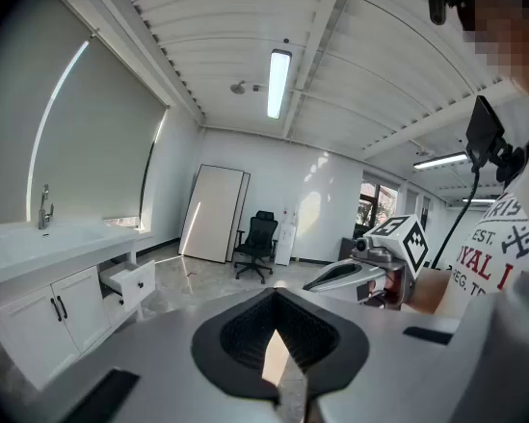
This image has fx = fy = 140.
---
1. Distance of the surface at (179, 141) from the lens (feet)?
Close to 8.4 feet.
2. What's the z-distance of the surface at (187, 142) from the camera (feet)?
Close to 9.3 feet.
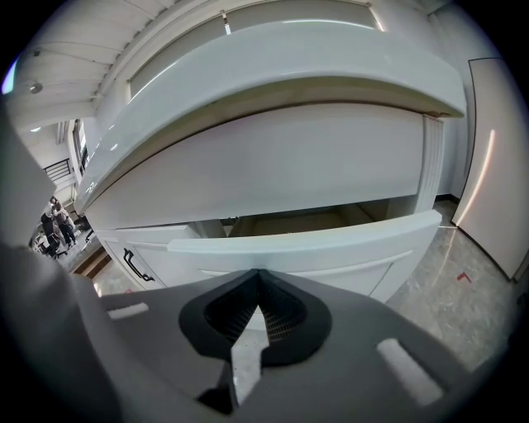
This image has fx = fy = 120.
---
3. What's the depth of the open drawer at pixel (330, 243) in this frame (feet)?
Depth: 0.3 feet.
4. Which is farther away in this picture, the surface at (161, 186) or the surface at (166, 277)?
The surface at (166, 277) is further away.
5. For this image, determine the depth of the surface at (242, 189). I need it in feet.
Roughly 0.4 feet.
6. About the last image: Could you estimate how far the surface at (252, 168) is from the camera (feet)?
Approximately 0.4 feet.
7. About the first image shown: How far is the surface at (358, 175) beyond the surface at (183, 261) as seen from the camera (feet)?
Something like 3.3 feet.
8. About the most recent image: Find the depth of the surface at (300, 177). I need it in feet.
Roughly 0.3 feet.
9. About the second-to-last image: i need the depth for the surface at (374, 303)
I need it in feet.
That's 0.5 feet.
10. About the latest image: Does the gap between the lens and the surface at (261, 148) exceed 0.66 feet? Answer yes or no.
No
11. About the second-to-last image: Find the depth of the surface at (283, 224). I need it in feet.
Close to 9.7 feet.
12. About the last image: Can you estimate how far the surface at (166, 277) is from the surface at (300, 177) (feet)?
Around 1.3 feet, point to point.
